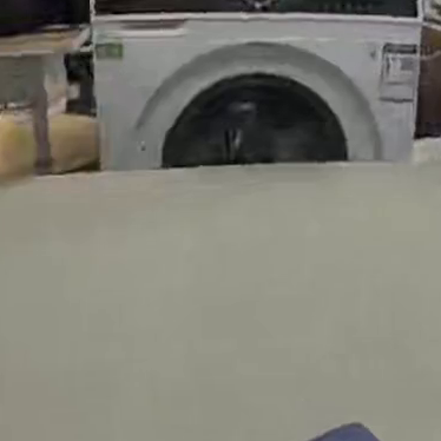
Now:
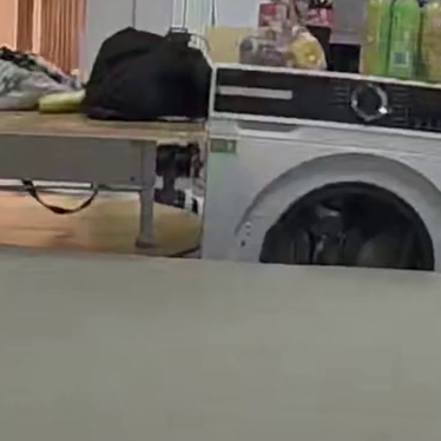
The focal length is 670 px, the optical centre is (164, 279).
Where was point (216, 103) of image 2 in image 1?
[97, 6]
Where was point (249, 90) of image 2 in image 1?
out of view
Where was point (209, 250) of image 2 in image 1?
[110, 161]
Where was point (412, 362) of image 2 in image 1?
[286, 270]
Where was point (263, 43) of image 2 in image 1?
out of view
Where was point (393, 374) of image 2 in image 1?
[261, 286]
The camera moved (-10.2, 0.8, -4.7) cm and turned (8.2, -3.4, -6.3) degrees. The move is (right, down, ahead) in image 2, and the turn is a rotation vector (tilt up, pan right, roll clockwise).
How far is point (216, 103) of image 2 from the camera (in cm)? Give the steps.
In image 1: (97, 6)
Lens distortion: too large to triangulate
Depth by eye ≈ 121.1 cm
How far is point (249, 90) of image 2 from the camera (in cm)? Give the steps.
In image 1: out of view, so can't triangulate
Depth by eye ≈ 119.6 cm
